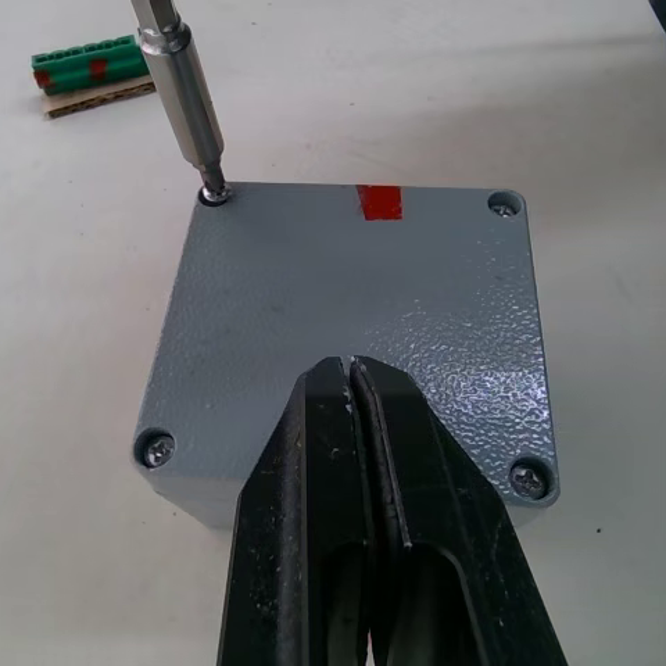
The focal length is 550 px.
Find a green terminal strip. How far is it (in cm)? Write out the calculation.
Location: (90, 61)
Endpoints: (84, 44), (93, 87)
Size in pixels = sqrt((93 - 84)**2 + (87 - 44)**2) = 44 px
Physical size ~ 1.8 cm
Distance from the camera = focal length * physical size / size in pixels = 550 * 1.8 / 44 = 22.5 cm
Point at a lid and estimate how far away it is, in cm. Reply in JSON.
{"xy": [365, 299], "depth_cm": 11.2}
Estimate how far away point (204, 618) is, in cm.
13.5
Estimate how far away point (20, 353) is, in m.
0.17
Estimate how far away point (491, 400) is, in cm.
10.3
